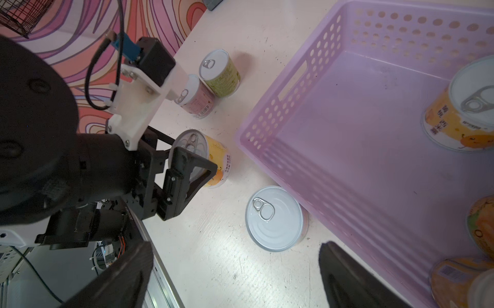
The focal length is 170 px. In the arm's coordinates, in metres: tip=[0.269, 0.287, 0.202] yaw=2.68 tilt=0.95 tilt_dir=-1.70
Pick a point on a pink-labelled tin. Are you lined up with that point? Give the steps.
Pink-labelled tin: at (274, 218)
Where the gripper would land if it went straight down: (285, 243)
Offset right in the picture ≈ -0.011 m
Offset up in the picture ≈ 0.027 m
Picture right, in the arm's axes = (cos(yaw), sin(yaw)) = (cos(2.68), sin(2.68)) = (-0.895, 0.445)
Picture up, in the arm's axes = (-sin(yaw), cos(yaw)) = (-0.445, -0.895)
Move = offset right * picture right + offset up * picture up = -0.011 * (-0.895, 0.445) + 0.027 * (-0.445, -0.895) = (-0.002, -0.029) m
New position = tip + move = (0.269, 0.287) + (-0.002, -0.029) = (0.267, 0.258) m
Distance to move = sqrt((-0.002)^2 + (-0.029)^2) = 0.029 m
Lined up (within 0.02 m)? 0.029 >= 0.02, so no
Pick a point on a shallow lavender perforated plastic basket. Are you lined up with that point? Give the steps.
Shallow lavender perforated plastic basket: at (269, 106)
Where the gripper would land if it went straight down: (285, 243)
Offset right in the picture ≈ -0.004 m
Offset up in the picture ≈ 0.179 m
Picture right, in the arm's axes = (cos(yaw), sin(yaw)) = (cos(2.68), sin(2.68)) = (-0.895, 0.445)
Picture up, in the arm's axes = (-sin(yaw), cos(yaw)) = (-0.445, -0.895)
Move = offset right * picture right + offset up * picture up = -0.004 * (-0.895, 0.445) + 0.179 * (-0.445, -0.895) = (-0.076, -0.162) m
New position = tip + move = (0.269, 0.287) + (-0.076, -0.162) = (0.193, 0.125) m
Distance to move = sqrt((-0.076)^2 + (-0.162)^2) = 0.179 m
Lined up (within 0.02 m)? 0.179 >= 0.02, so no
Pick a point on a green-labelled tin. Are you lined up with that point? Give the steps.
Green-labelled tin: at (222, 72)
Where the gripper would land if it went straight down: (285, 243)
Offset right in the picture ≈ -0.099 m
Offset up in the picture ≈ 0.296 m
Picture right, in the arm's axes = (cos(yaw), sin(yaw)) = (cos(2.68), sin(2.68)) = (-0.895, 0.445)
Picture up, in the arm's axes = (-sin(yaw), cos(yaw)) = (-0.445, -0.895)
Move = offset right * picture right + offset up * picture up = -0.099 * (-0.895, 0.445) + 0.296 * (-0.445, -0.895) = (-0.043, -0.309) m
New position = tip + move = (0.269, 0.287) + (-0.043, -0.309) = (0.226, -0.022) m
Distance to move = sqrt((-0.043)^2 + (-0.309)^2) = 0.312 m
Lined up (within 0.02 m)? 0.312 >= 0.02, so no
